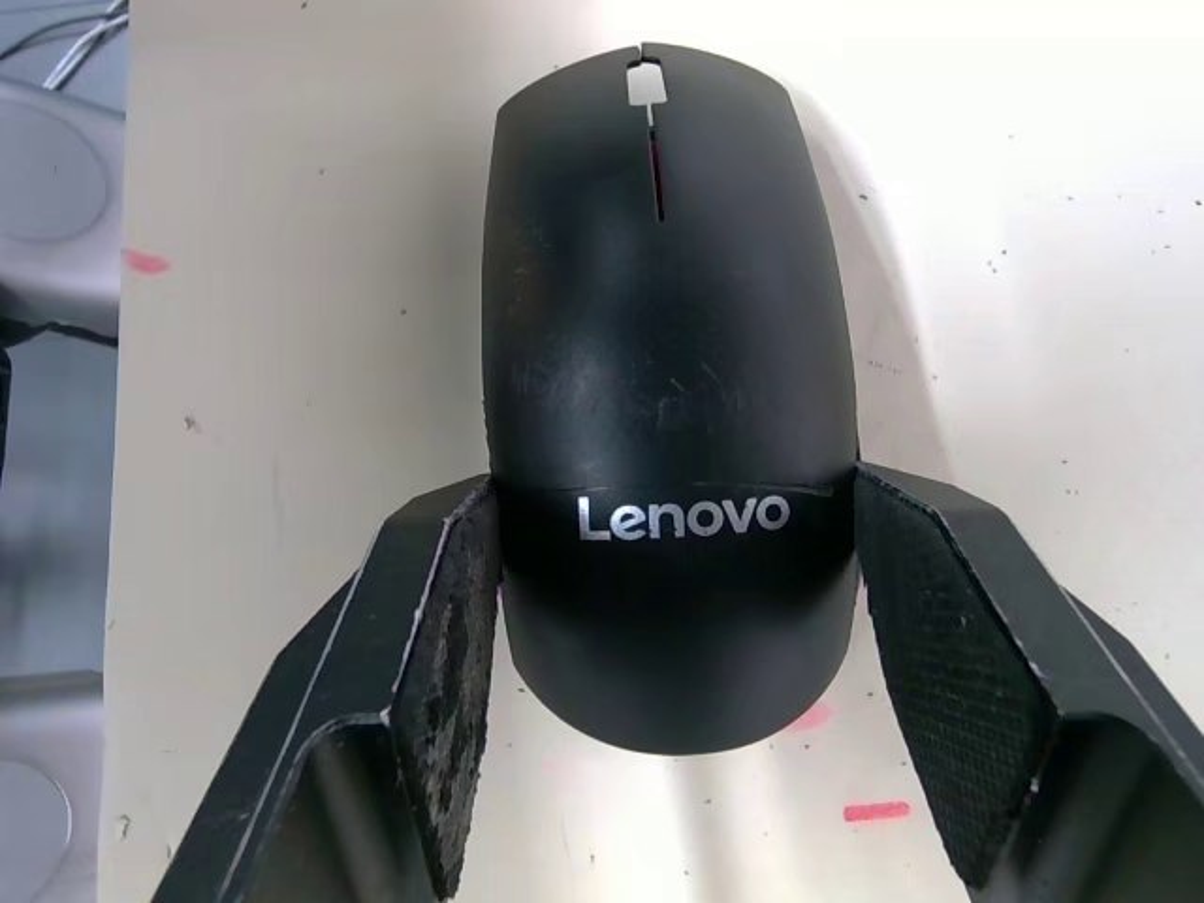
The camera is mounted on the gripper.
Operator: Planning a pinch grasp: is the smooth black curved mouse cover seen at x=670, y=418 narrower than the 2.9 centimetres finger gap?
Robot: No
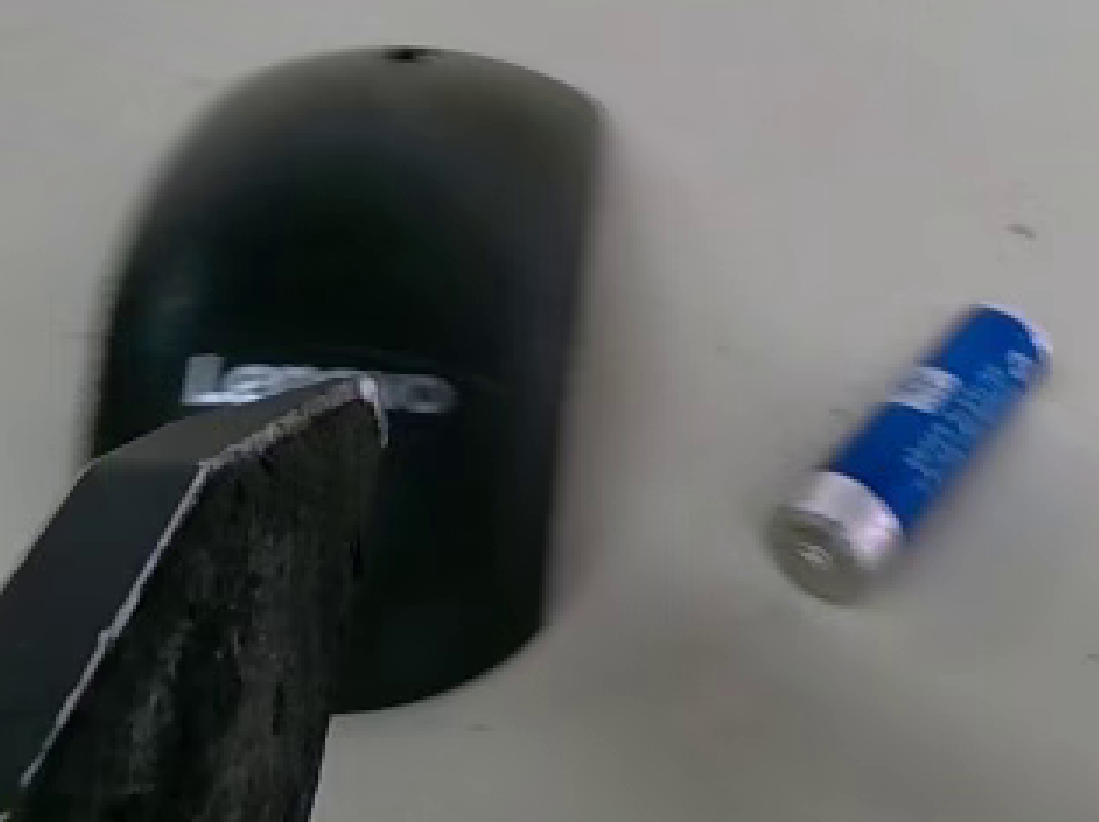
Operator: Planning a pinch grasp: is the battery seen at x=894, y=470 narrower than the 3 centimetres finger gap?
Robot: Yes
